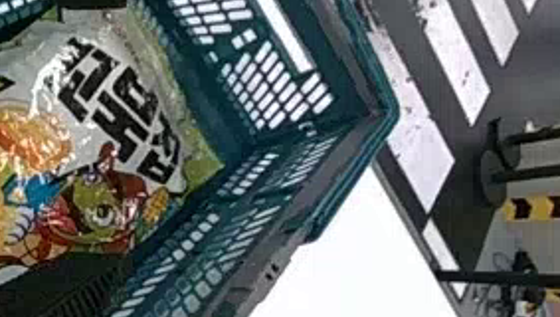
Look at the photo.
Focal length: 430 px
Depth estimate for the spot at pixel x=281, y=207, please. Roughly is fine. 26 centimetres
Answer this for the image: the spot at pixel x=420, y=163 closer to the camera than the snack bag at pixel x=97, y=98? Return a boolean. False
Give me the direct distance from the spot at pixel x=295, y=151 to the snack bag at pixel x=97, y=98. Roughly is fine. 15 centimetres
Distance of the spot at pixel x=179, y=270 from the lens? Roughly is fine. 27 centimetres
